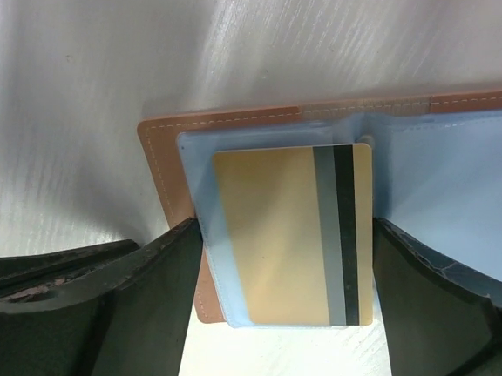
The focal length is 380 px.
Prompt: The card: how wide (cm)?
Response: 5.5 cm

